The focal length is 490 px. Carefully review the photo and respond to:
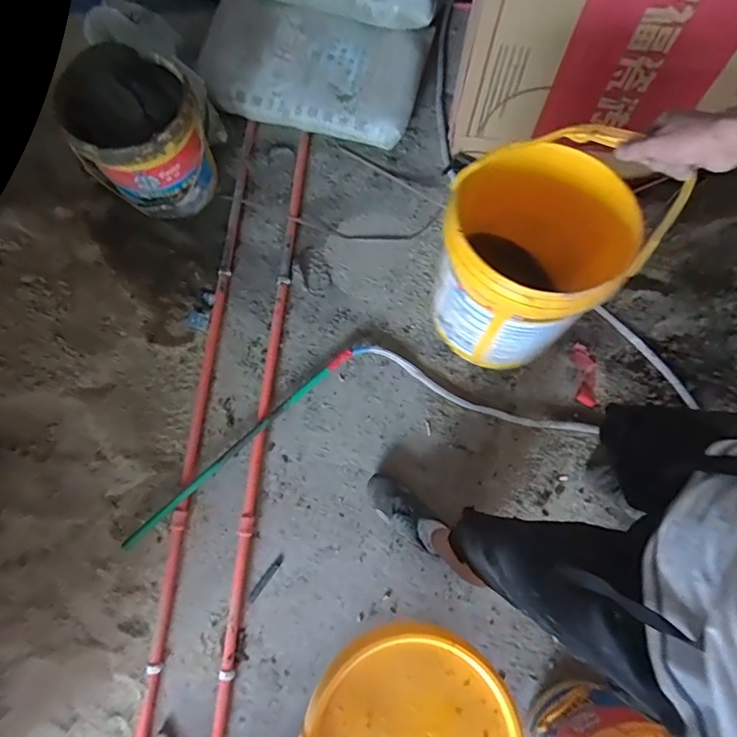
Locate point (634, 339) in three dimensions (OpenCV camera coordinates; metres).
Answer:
(0.761, -0.084, 1.414)

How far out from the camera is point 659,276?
4.679ft

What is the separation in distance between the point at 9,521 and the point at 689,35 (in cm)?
203.7

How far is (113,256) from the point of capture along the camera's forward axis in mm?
1395

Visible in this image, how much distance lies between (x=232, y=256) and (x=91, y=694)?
1140 millimetres

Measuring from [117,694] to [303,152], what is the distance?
5.201 ft

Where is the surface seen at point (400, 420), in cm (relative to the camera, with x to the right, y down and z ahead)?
(8.7, 14.4, 135.5)

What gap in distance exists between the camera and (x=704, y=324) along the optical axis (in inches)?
53.33

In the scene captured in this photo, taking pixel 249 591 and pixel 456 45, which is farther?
pixel 456 45

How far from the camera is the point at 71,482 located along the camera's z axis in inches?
50.10

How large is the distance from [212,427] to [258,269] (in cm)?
48.9

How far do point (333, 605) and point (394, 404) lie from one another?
0.53m

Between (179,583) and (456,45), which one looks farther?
(456,45)

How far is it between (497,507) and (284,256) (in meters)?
0.93

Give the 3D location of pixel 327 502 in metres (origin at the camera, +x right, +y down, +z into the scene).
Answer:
(-0.109, 0.354, 1.304)

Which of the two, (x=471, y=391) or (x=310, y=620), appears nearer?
(x=310, y=620)

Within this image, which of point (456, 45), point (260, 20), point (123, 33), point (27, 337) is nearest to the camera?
point (27, 337)

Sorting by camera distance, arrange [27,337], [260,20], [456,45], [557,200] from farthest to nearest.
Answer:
[456,45], [260,20], [27,337], [557,200]

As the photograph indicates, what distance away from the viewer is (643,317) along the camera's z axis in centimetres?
142.3

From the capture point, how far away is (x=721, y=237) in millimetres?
1392

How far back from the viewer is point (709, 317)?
1.35m

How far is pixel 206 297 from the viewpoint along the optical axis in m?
1.43

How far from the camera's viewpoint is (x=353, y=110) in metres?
1.52
